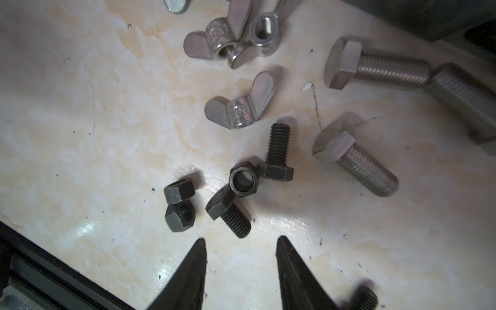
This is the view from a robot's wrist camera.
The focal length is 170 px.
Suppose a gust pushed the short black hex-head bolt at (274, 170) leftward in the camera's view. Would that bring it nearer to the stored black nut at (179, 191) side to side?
Yes
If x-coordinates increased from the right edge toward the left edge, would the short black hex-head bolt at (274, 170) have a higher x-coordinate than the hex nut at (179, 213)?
No
